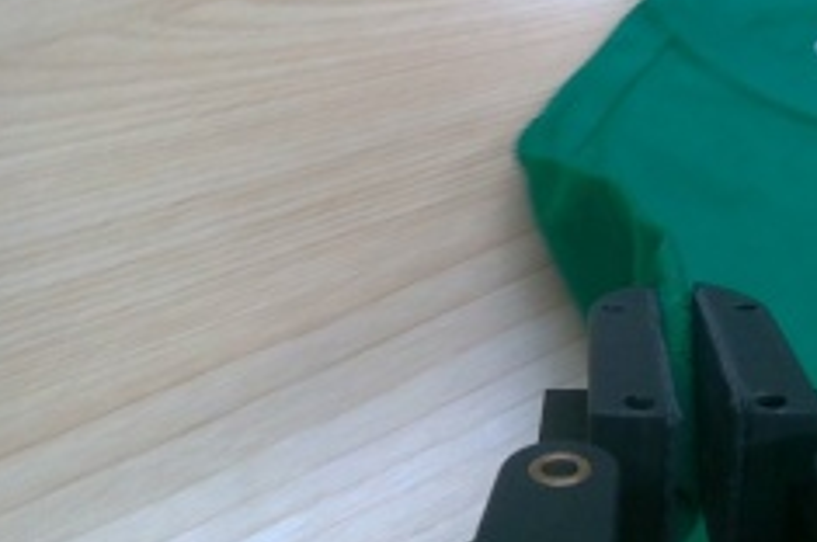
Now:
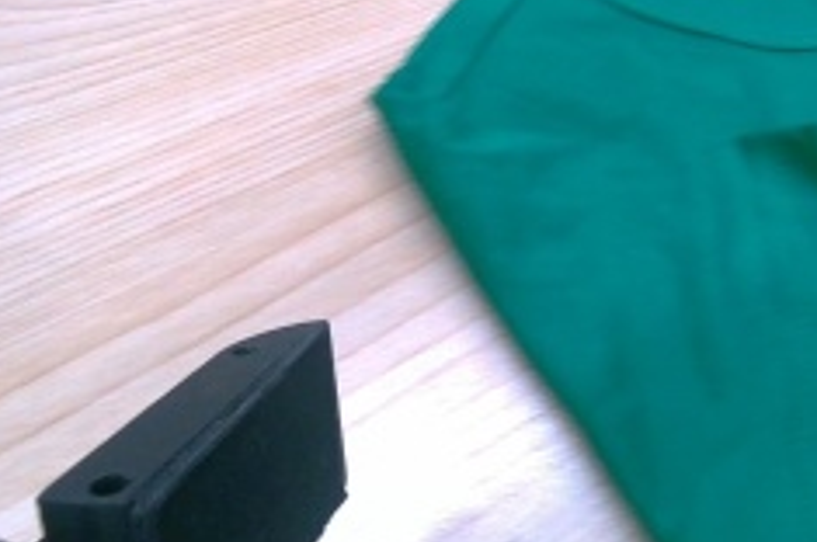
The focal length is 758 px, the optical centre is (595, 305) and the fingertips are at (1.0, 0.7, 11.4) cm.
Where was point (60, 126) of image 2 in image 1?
[216, 141]
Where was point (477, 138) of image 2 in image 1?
[607, 192]
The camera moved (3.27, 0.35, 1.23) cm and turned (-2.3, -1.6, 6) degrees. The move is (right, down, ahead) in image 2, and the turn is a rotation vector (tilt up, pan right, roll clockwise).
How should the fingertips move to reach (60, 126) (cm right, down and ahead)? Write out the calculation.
Same point in image 1: (216, 141)
Lens distortion: small
Corrected for the turn = (216, 141) rotated by (2.3, 1.6, -6) degrees = (223, 151)
Shift in x = 223 - 60 = 163 px
Pixels from centre = 223 - 595 = -372 px
Depth = (focal length * move right - pixels from centre * move ahead) / shift = (758 * 3.27 - (-372) * 1.23) / 163 = (2478.66 - (-457.56)) / 163 = 2936.22 / 163 = 18.0 cm
Right of the camera: about -12.9 cm
Down from the camera: about -4.3 cm
From the fingertips = (right, down, depth) - fingertips = (-12.9, -4.3, 18.0) - (1.0, 0.7, 11.4) = (-13.9, -5.0, 6.6) cm
If I closed now, would that point be between the fingertips? no
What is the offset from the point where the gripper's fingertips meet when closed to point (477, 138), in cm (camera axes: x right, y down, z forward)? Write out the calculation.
Same point in image 1: (607, 192)
Lens distortion: small
Corrected for the turn = (607, 192) rotated by (2.3, 1.6, -6) degrees = (615, 159)
Shift in x = 615 - 477 = 138 px
Pixels from centre = 615 - 595 = 20 px
Depth = (focal length * move right - pixels from centre * move ahead) / shift = (758 * 3.27 - 20 * 1.23) / 138 = (2478.66 - 24.6) / 138 = 2454.06 / 138 = 17.8 cm
Right of the camera = (x - centre x) * depth / focal length = (477 - 595) * 17.8 / 758 = -2.8 cm
Down from the camera = (y - centre y) * depth / focal length = (138 - 305) * 17.8 / 758 = -3.9 cm
From the fingertips = (right, down, depth) - fingertips = (-2.8, -3.9, 17.8) - (1.0, 0.7, 11.4) = (-3.8, -4.6, 6.4) cm
If I closed now, would that point be between the fingertips? no
